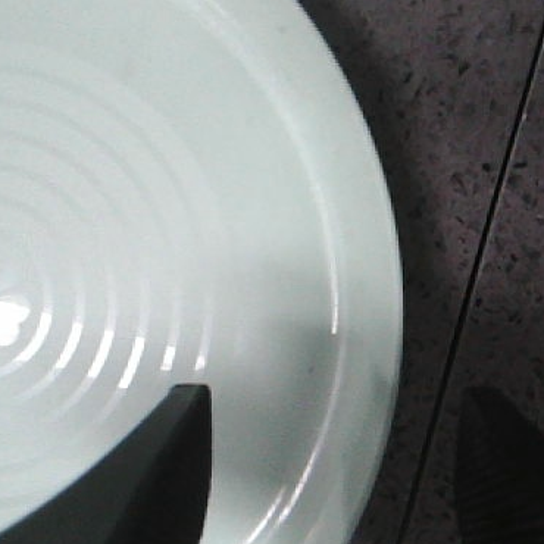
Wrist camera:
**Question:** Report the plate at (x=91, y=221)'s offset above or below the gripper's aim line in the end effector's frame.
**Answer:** 0.9 in up.

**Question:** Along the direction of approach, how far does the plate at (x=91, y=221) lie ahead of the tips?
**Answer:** 1.9 in.

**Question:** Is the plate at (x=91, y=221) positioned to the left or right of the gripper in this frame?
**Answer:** Left.

